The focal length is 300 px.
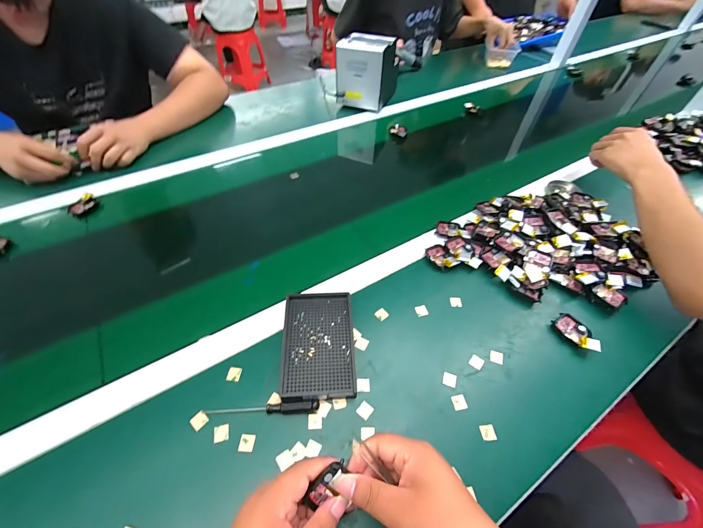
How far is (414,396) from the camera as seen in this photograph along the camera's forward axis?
1.201 ft

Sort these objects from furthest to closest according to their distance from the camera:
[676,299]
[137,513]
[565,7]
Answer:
[565,7]
[676,299]
[137,513]

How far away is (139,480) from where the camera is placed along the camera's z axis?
306 mm

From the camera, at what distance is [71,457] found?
31.6cm

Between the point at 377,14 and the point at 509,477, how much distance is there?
128.2 cm

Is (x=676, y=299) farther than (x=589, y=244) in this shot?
No

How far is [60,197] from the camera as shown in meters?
0.593

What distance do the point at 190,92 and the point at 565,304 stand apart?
0.925 meters

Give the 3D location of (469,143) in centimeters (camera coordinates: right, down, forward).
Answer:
(75.1, -76.5, 189.9)

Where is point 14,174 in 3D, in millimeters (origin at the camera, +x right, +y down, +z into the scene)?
(-640, -169, 568)

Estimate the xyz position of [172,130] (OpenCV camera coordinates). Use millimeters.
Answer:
(-437, -326, 732)

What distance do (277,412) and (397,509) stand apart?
0.532 ft

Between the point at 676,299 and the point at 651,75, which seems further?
the point at 651,75

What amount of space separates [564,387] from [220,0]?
9.455 ft

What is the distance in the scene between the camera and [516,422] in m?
0.352

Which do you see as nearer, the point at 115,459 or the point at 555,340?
the point at 115,459

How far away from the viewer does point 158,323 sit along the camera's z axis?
0.426 metres

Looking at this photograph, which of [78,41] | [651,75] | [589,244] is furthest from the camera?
[651,75]

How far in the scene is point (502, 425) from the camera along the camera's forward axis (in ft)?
1.143

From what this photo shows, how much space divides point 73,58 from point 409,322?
0.949m

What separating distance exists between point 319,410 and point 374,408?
0.065 metres

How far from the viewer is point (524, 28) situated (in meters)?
1.232

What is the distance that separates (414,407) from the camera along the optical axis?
0.357 m
